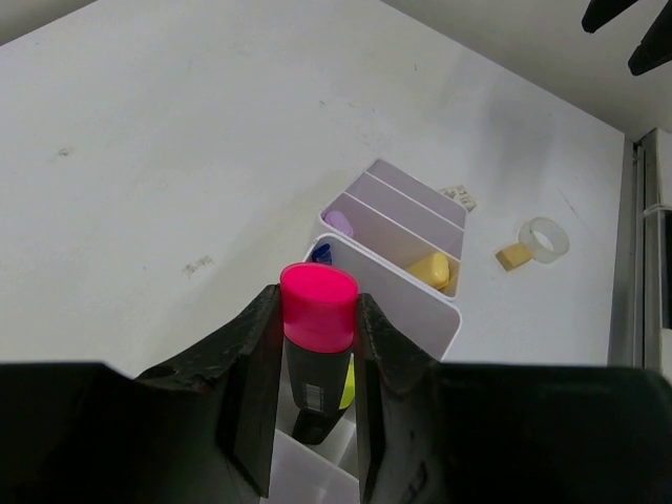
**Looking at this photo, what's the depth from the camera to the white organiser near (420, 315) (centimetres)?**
It's about 24.9 centimetres away.

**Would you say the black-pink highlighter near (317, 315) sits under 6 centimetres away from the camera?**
no

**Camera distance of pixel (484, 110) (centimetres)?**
I'd say 57.5 centimetres.

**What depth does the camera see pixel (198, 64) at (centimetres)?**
The camera is 47.8 centimetres from pixel (198, 64).

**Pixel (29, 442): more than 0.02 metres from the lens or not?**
yes

